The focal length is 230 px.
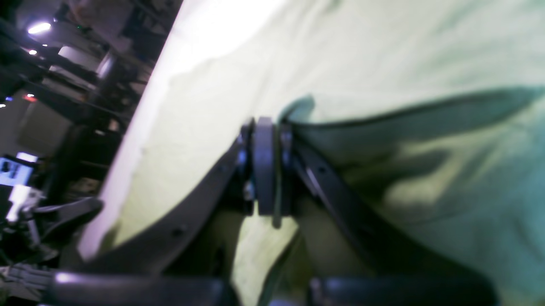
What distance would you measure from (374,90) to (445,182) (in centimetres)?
8.6

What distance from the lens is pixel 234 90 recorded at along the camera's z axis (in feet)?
1.059

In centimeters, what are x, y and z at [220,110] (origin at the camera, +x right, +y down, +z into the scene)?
(-7.4, -6.1, 32.8)

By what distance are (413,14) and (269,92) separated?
147 millimetres

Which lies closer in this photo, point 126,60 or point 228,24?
point 228,24

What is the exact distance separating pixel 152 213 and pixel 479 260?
1.205 feet

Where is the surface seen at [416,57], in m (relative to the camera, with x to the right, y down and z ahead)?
(0.100, -0.067, 0.161)

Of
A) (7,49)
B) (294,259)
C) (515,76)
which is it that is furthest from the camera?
(7,49)

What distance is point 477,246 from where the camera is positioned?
107 millimetres

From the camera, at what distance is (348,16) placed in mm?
222

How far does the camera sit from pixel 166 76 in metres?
0.568

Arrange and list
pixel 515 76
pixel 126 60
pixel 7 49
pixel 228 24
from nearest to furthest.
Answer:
pixel 515 76 < pixel 228 24 < pixel 7 49 < pixel 126 60

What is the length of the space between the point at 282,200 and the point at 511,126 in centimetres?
11.9

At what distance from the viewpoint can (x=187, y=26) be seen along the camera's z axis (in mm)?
605

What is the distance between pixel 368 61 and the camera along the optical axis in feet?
0.617

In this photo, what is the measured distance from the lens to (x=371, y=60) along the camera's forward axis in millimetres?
186

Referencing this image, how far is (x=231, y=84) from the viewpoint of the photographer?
33.5 cm

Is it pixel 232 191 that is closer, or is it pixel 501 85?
pixel 232 191

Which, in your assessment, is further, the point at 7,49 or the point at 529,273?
the point at 7,49

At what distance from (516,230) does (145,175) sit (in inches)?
18.26

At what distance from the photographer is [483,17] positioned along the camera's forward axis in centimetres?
14.3

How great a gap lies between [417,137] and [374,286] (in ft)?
0.337

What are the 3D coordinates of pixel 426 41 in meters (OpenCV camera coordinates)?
(0.106, -0.077, 0.161)
